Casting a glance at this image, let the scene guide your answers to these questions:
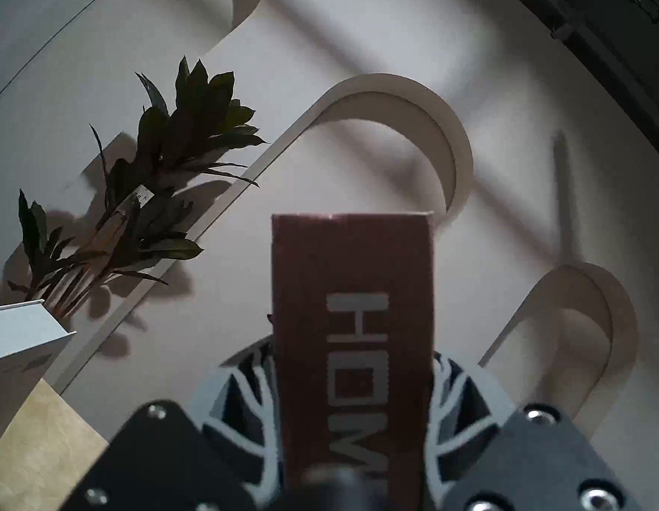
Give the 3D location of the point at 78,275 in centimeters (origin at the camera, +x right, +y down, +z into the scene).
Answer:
(-91.9, 7.9, 129.1)

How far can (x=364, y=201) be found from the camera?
1729mm

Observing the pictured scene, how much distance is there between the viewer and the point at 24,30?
4.606 ft

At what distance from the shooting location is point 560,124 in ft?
5.401

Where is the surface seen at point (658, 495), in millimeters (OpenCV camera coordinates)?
(1908, 1450, 1625)

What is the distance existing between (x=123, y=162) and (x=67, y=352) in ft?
2.574

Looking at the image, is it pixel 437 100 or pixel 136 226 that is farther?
pixel 437 100

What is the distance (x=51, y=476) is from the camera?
0.432 meters

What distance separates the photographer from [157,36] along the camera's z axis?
1.647m

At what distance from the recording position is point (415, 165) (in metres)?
1.762

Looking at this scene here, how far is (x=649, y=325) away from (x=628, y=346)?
0.162 m

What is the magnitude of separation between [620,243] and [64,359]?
8.576ft

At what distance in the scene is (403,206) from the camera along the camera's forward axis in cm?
174.8

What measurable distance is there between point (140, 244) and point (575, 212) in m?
1.940

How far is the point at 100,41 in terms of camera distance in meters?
1.616

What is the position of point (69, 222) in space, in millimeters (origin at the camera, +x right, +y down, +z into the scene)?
(-1051, -127, 1407)

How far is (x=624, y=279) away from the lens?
1653 millimetres

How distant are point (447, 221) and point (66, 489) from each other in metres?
1.584

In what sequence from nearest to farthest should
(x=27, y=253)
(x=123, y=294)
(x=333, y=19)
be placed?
(x=27, y=253), (x=123, y=294), (x=333, y=19)

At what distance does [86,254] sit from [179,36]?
116.2 cm

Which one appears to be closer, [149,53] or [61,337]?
[61,337]

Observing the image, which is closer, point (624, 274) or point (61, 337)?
point (61, 337)

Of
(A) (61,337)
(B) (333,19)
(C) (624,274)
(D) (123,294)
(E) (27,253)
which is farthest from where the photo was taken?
(C) (624,274)
